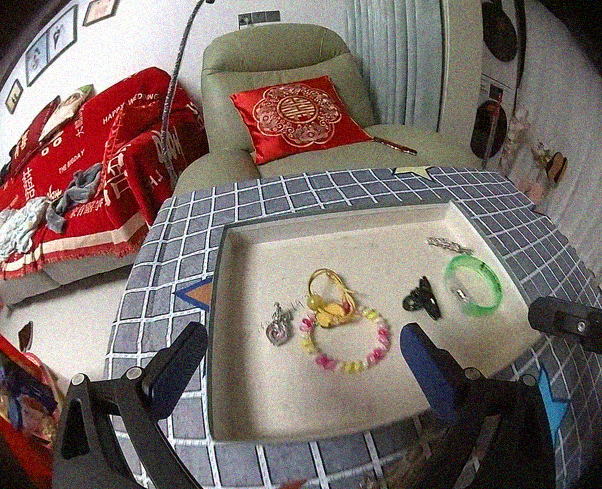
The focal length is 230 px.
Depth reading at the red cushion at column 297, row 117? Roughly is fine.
0.69m

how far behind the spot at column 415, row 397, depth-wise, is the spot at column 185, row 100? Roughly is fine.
0.84m

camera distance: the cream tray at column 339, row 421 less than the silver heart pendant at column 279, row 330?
yes

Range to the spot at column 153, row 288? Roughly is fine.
0.23m

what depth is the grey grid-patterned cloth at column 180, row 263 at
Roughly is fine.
0.26m

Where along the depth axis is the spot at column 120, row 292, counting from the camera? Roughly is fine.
0.91m

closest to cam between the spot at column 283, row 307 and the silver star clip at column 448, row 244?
the spot at column 283, row 307

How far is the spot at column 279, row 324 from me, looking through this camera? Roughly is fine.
0.19m

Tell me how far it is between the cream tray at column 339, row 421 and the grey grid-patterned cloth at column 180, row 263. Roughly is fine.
0.24m

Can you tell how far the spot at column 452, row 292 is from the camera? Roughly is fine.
0.20m

